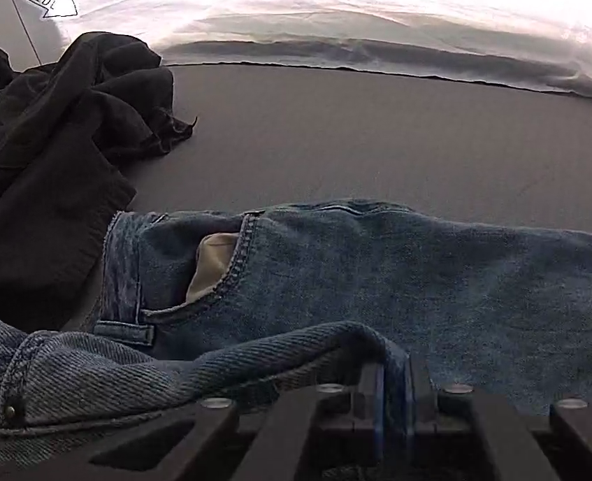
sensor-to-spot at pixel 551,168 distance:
0.377 metres
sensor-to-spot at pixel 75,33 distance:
0.642 metres
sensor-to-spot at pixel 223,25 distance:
0.614 metres
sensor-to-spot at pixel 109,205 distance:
0.413 metres
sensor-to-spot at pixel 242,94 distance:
0.547 metres
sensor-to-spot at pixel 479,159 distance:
0.399 metres
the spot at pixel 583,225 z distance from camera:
0.328 metres
